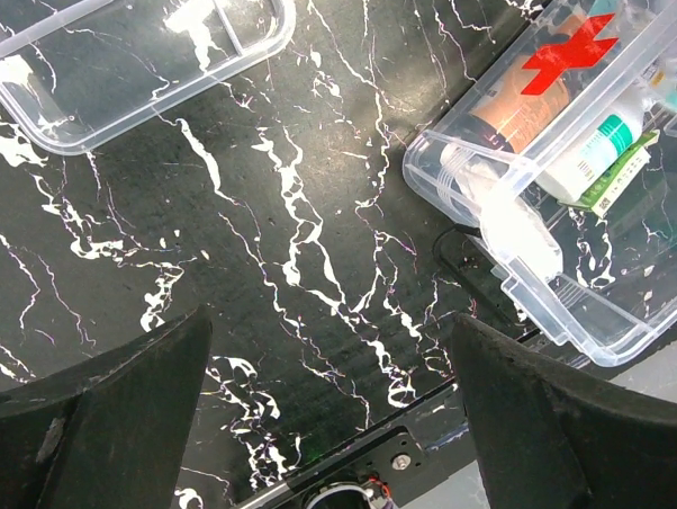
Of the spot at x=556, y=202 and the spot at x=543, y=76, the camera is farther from the spot at x=556, y=202.
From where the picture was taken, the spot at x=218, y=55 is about 25.8 centimeters away.
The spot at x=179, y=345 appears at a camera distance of 12.0 centimeters.
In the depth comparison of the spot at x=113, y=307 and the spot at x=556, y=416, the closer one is the spot at x=556, y=416.
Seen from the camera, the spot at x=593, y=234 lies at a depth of 39.0 centimeters.
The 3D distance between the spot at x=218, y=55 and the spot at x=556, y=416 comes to 25.5 centimeters.
